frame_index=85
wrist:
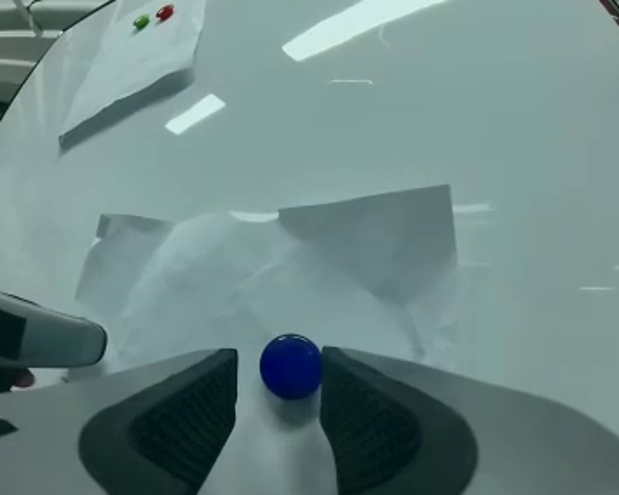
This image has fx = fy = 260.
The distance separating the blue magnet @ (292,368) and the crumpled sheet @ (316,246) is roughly 5.8 cm.
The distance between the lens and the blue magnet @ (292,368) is 11.4 cm.
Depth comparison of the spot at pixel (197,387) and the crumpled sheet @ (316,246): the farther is the crumpled sheet @ (316,246).
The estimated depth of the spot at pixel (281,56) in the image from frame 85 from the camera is 17.6 cm.
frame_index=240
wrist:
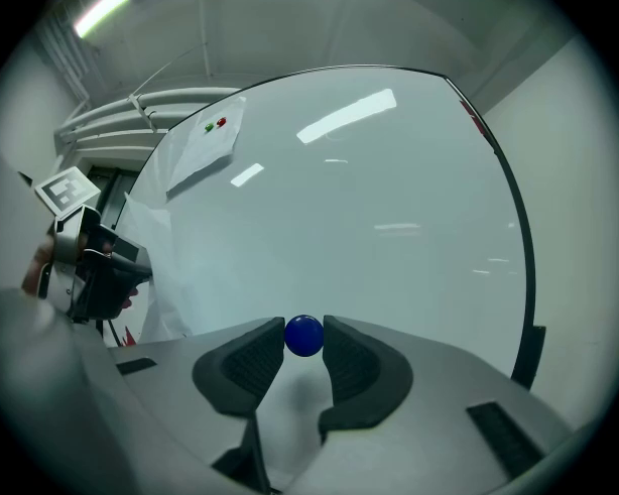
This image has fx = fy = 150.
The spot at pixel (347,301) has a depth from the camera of 12.9 cm.
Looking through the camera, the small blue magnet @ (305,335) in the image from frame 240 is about 10.1 cm away.
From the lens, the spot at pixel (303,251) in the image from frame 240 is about 15.0 cm away.
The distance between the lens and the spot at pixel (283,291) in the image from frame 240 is 14.4 cm.
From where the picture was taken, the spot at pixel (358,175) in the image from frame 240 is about 15.9 cm away.
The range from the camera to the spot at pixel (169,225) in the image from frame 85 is 15.4 cm.
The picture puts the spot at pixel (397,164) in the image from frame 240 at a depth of 15.2 cm.
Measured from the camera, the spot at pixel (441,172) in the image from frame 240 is 13.6 cm away.
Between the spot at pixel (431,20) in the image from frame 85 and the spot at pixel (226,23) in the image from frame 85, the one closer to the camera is the spot at pixel (431,20) in the image from frame 85.
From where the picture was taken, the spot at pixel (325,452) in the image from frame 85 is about 10.7 cm away.
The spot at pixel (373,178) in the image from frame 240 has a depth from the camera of 15.4 cm.
